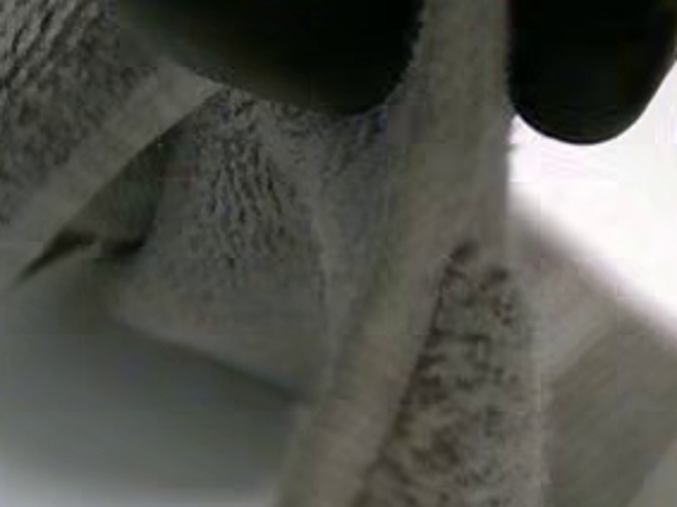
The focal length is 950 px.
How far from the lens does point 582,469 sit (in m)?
0.335

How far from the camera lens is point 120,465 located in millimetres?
281

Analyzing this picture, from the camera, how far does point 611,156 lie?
0.486m

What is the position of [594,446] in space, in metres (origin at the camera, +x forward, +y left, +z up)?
(0.344, -0.095, -0.071)

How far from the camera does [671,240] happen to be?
454 millimetres

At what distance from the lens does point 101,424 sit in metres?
0.288

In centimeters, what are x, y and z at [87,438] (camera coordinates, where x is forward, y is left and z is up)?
(28.4, 7.1, -5.3)

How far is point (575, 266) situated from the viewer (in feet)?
1.347

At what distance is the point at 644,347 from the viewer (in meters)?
0.390

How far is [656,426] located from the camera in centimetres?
36.1

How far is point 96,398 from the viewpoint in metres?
0.293
